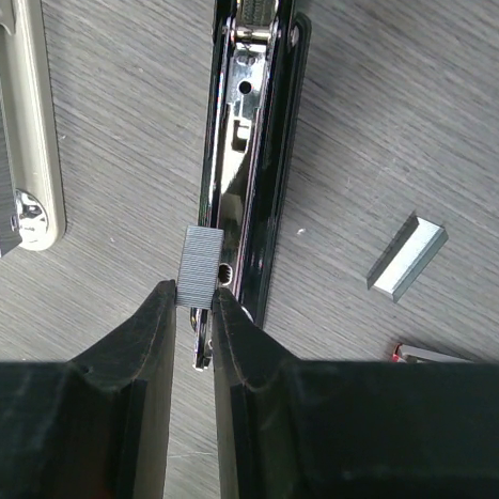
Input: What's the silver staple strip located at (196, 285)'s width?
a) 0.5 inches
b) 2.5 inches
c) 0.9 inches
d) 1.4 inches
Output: a
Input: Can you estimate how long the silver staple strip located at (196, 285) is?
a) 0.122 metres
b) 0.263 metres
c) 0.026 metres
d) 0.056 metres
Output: c
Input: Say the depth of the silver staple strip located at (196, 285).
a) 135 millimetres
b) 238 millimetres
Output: a
